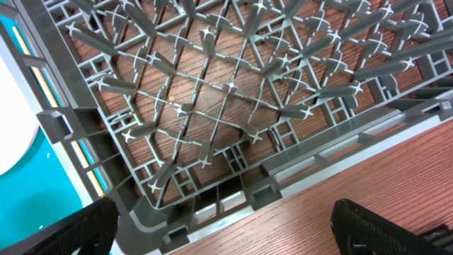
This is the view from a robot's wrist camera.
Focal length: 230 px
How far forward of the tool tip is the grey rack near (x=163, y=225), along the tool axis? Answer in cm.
10.9 centimetres ahead.
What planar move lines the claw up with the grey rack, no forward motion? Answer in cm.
6.7 centimetres left and 12.9 centimetres down, roughly.
